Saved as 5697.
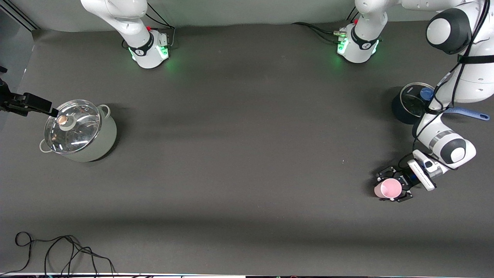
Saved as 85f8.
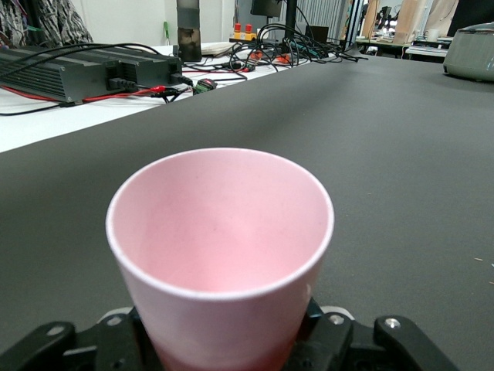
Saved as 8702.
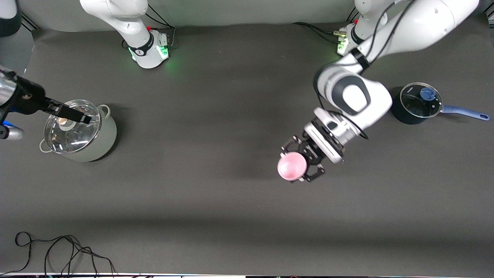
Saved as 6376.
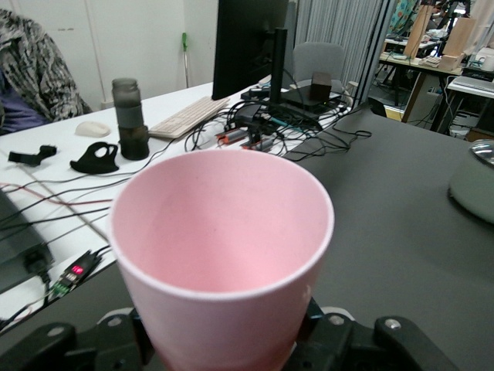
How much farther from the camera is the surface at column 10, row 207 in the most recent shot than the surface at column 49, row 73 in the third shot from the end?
10.4 centimetres.
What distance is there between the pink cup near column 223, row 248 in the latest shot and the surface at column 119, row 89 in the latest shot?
73.5 centimetres.
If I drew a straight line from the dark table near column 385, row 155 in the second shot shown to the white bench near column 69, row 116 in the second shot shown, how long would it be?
43.7 centimetres.
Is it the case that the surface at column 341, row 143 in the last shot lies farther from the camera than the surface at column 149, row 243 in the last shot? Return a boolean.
True
